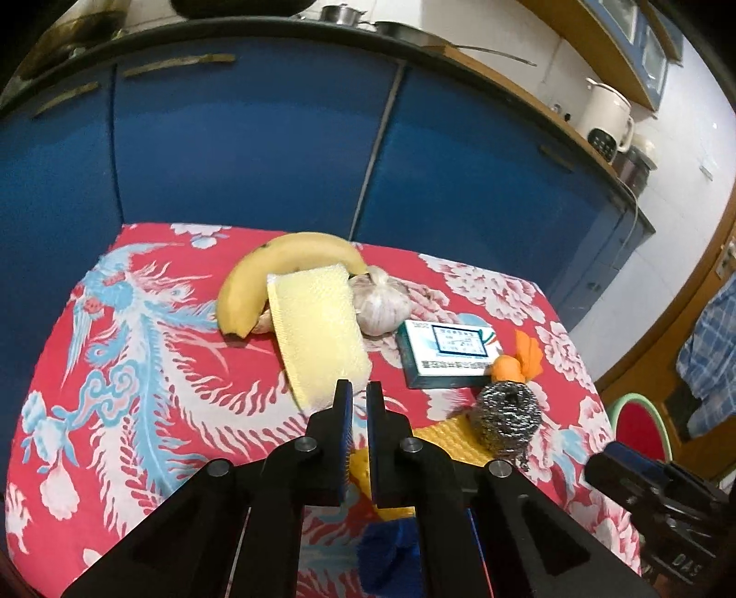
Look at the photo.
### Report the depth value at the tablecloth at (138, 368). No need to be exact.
0.15 m

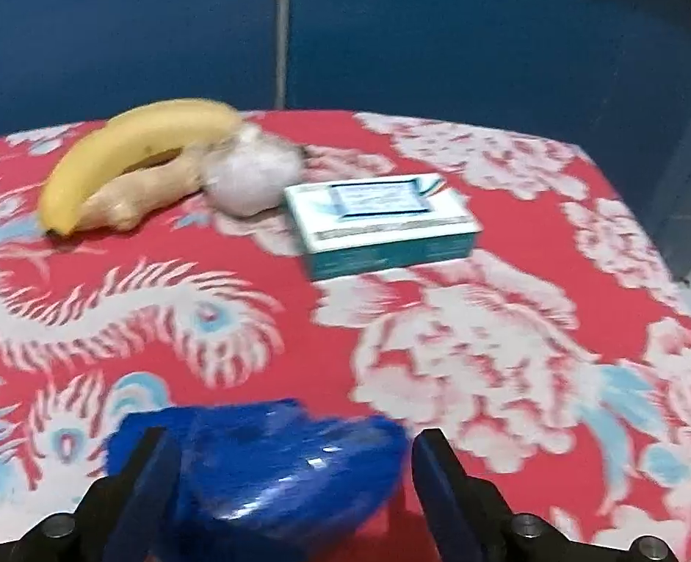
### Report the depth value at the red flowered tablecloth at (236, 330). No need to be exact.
0.19 m

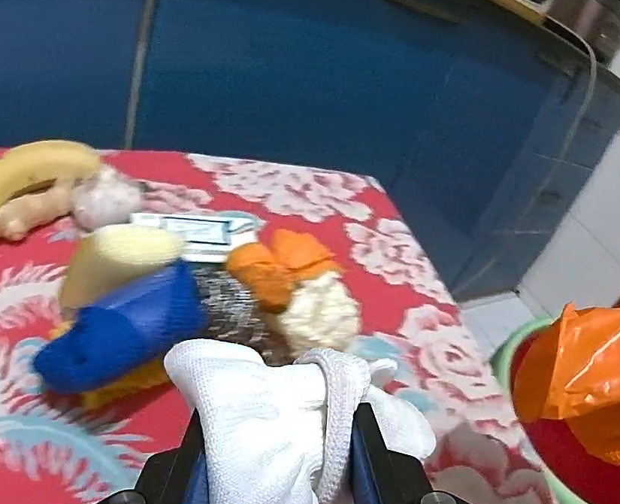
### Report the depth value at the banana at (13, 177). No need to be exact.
0.30 m

